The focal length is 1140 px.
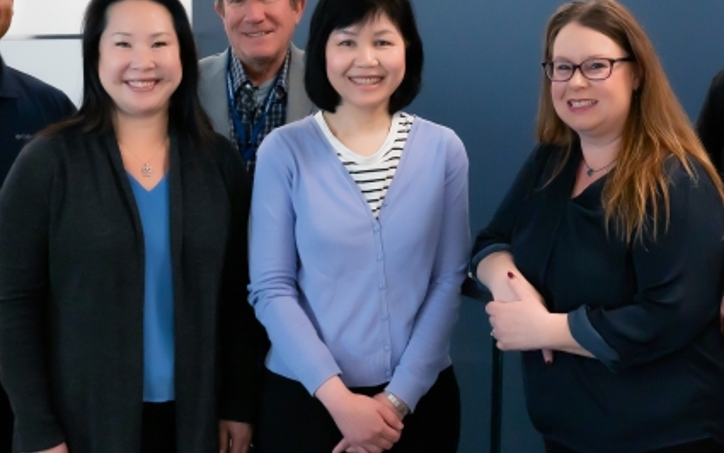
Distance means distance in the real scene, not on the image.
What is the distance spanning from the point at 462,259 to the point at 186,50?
68 centimetres

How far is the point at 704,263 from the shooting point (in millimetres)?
1893

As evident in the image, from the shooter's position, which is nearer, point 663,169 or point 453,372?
point 663,169

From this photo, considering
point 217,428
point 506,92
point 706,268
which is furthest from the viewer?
point 506,92

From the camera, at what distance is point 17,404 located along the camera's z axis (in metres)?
2.14

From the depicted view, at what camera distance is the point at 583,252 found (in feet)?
6.49

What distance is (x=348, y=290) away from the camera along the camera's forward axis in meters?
2.13

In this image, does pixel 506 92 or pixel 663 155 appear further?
pixel 506 92

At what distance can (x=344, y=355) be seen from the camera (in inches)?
84.0

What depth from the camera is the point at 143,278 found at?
214 cm

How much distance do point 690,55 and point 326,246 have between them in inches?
213

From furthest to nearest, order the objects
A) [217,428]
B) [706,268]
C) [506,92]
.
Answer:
[506,92]
[217,428]
[706,268]

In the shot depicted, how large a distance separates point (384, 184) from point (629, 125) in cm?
48

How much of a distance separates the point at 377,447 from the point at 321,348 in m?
0.20

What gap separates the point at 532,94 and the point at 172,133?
6173 millimetres

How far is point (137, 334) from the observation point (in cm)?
214

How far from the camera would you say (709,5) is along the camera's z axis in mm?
6824

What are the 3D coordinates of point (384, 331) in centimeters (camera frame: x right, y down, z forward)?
(4, 19, 213)

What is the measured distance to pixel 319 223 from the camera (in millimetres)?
2125

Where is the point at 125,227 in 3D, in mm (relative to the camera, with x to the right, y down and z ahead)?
(-435, 1, 2131)

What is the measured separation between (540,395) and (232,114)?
1.21 meters

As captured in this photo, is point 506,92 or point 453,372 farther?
point 506,92

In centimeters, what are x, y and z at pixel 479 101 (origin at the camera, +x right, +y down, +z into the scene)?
(89, -95, 857)
